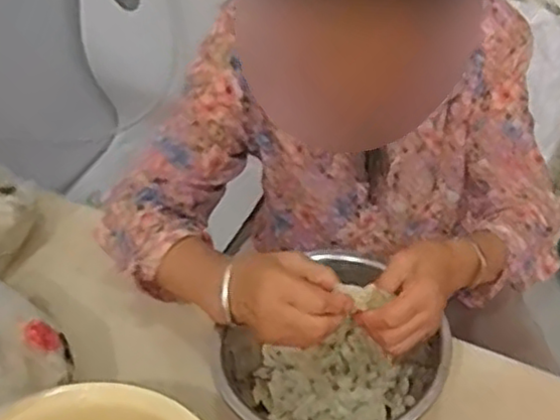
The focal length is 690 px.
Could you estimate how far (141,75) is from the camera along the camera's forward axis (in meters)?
1.657

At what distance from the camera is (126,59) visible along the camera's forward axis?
162.8cm

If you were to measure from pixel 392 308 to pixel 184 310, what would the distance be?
29.3 cm

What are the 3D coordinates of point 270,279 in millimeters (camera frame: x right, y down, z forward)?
(-7, 63, 621)

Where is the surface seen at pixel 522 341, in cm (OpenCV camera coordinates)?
(37.4, 20.1, 100.3)

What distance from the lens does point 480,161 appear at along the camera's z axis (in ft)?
2.859

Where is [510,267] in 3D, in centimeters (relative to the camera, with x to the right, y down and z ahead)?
(26.9, 6.5, 77.2)

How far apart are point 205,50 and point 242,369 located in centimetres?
37.8

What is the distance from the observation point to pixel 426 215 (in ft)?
3.174

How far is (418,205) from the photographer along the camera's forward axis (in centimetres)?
96.0

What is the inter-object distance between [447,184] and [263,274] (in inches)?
15.27

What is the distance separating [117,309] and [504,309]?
22.00 inches

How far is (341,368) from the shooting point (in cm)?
73.6

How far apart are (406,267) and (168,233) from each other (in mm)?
267

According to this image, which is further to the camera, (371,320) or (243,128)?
(243,128)

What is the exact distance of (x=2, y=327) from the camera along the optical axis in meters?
0.775

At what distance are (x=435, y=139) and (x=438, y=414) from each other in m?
0.361

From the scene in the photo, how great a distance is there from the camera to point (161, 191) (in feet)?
2.756

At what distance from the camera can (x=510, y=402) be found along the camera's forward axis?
0.693 metres
